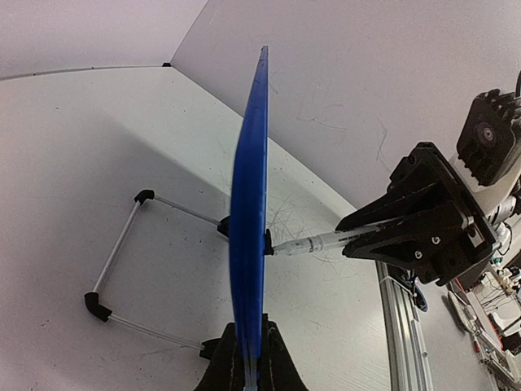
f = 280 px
How far in the gripper's pointing direction does the white marker lie beyond the fingertips? Measure in centimetres. No need to be exact. Don't use digits.
seven centimetres

Is the white marker further left than the gripper is? Answer yes or no.
no

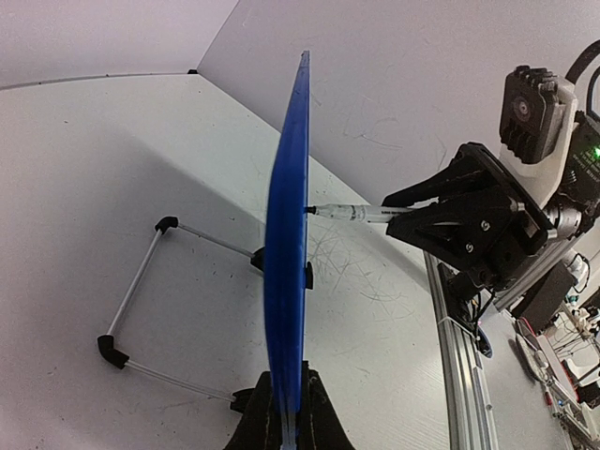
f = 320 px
How far in the gripper's pointing direction does the marker at (352, 213) lie beyond the fingertips? Measure in centimetres. No need to be exact. Don't use digits.
ten centimetres

Is the marker at (352, 213) further left than the gripper is? Answer yes or no.
no

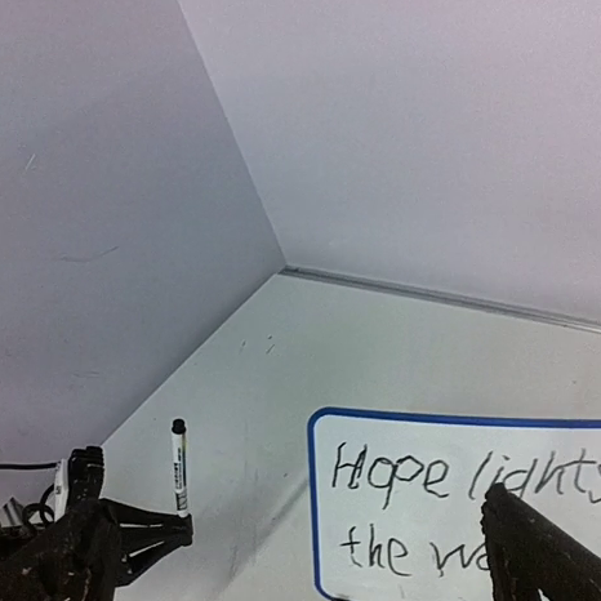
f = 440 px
How far in the gripper's pointing direction does the marker at (183, 502) lie beyond the fingertips? Measure in centimetres. No need to be exact. Don't use digits.
nineteen centimetres

Is the whiteboard at (401, 480) further left than the gripper is? Answer yes or no.
no

